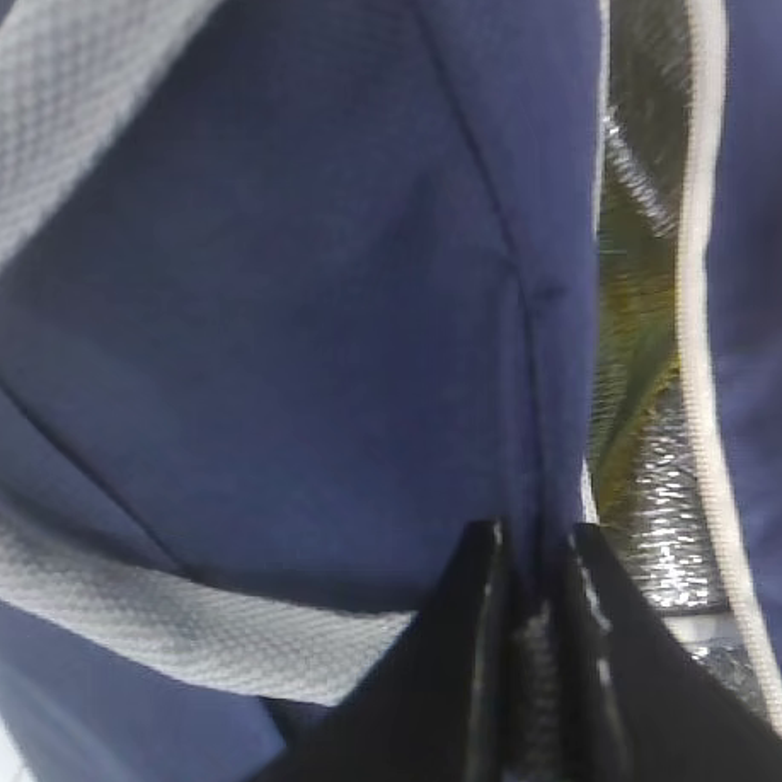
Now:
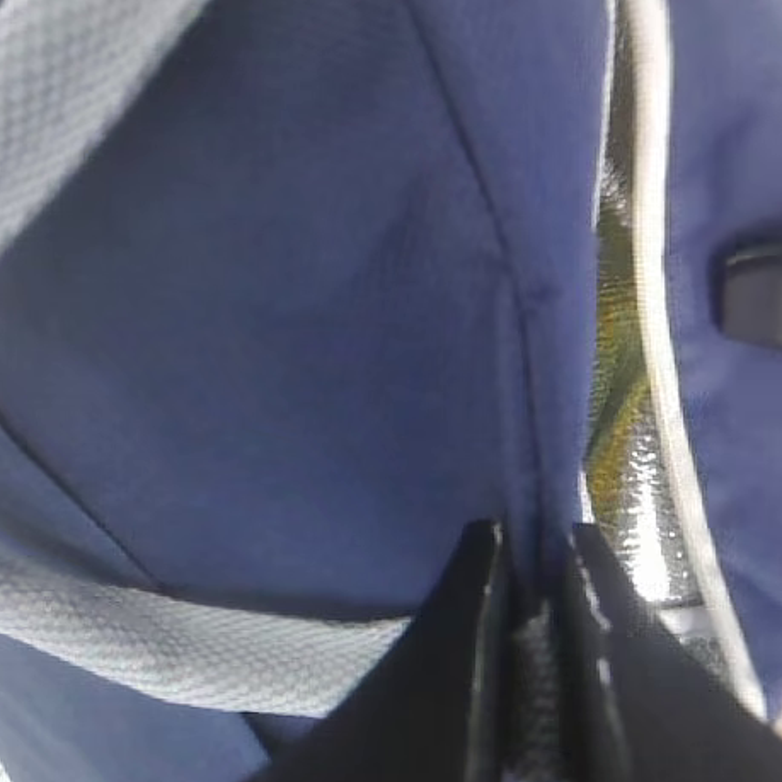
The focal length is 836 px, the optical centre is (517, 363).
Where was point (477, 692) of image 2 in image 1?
on the gripper
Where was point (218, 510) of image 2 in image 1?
[224, 498]
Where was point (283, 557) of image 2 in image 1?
[287, 546]
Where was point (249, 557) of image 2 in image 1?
[254, 546]
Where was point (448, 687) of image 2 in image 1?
on the gripper
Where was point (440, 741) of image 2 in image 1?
on the gripper
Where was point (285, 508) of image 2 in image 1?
[289, 498]
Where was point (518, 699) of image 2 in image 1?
on the gripper
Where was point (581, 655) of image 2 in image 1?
on the gripper
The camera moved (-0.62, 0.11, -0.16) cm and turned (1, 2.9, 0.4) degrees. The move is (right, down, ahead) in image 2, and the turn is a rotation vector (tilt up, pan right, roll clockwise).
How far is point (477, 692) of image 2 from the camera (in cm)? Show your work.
Match in image 1: it moves with the camera, so can't triangulate
Estimated depth ≈ 7.9 cm
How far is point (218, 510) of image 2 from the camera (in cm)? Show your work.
Match in image 1: (224, 498)
Lens distortion: small
With the camera's turn undone = (224, 498) rotated by (-1, -2.9, -0.4) degrees = (176, 518)
Shift in x = 176 − 218 = -42 px
Pixels from centre = 176 − 517 = -341 px
Depth = (focal length × move right − pixels from centre × move ahead) / shift = (836 × (-0.62) − (-341) × (-0.16)) / (-42) = (-518.32 − 54.56) / (-42) = -572.88 / (-42) = 13.6 cm
